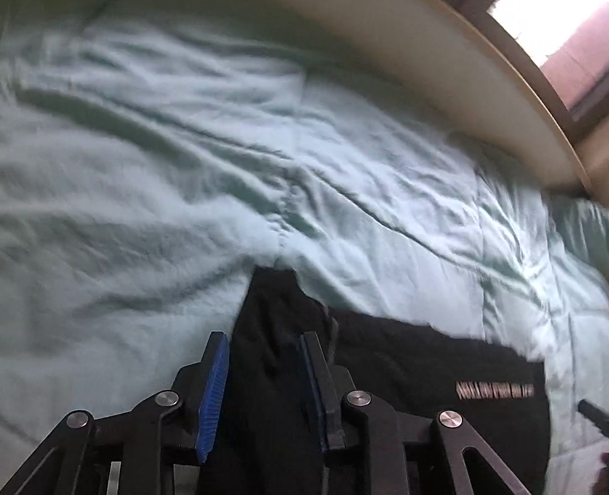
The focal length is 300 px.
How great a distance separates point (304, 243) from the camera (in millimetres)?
292

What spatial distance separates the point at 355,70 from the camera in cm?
46.8

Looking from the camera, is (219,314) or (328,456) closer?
(328,456)

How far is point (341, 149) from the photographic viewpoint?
1.239 feet

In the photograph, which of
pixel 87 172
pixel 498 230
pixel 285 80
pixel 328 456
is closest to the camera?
pixel 328 456

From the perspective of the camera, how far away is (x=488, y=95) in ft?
1.669

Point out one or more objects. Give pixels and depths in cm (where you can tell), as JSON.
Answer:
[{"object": "black garment", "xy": [420, 368]}, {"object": "pale green quilt", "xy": [125, 171], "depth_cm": 23.4}, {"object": "pale curved ledge", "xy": [371, 14], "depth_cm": 41.4}]

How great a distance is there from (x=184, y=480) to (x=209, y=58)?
0.460 meters

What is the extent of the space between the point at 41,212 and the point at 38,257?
0.136 ft

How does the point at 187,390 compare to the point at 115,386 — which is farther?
the point at 115,386

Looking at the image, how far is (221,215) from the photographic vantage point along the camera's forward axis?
0.262 metres

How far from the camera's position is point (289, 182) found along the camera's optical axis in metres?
0.314

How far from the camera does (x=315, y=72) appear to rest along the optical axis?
16.53 inches

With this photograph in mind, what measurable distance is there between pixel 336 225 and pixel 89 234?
0.238 meters

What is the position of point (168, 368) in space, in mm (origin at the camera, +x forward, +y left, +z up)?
(192, 96, -88)

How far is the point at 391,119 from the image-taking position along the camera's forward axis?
463 millimetres

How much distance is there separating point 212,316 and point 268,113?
249 millimetres

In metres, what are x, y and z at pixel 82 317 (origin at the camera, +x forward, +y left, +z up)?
(0.175, 0.159, -0.050)
